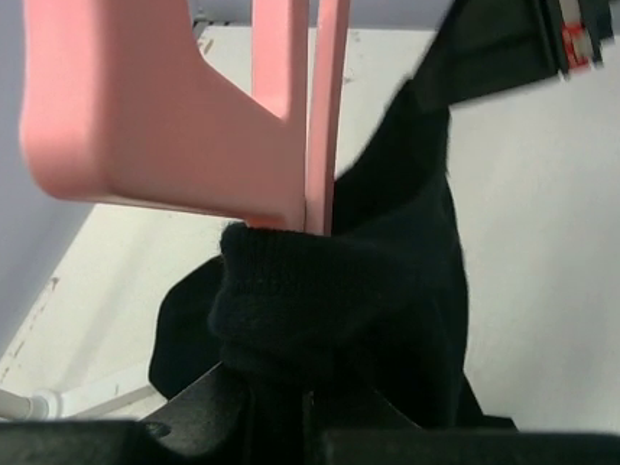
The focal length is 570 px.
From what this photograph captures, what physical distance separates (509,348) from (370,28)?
501mm

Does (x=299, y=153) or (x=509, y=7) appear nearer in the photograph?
(x=299, y=153)

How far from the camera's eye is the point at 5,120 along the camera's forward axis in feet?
2.092

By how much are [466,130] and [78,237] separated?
18.98 inches

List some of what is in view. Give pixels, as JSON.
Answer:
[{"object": "hanger", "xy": [133, 96]}]

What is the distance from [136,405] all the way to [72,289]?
0.187m

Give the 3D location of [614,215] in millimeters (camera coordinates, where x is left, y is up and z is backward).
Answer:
(-285, 15, -521)

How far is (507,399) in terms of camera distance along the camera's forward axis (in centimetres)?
46.0

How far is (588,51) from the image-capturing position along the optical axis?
0.238 metres

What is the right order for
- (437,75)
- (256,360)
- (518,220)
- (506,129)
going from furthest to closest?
(506,129)
(518,220)
(437,75)
(256,360)

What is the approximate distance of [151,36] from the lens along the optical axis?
5.2 cm

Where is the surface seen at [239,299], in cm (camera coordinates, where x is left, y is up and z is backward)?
(1.2, -1.2, -9.7)

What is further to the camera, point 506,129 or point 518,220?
point 506,129

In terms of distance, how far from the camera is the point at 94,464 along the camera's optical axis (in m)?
0.032

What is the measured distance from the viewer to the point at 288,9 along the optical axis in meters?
0.095

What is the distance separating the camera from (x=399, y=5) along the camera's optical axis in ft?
2.488

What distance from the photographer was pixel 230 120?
7.2cm

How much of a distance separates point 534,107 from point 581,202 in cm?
13.4
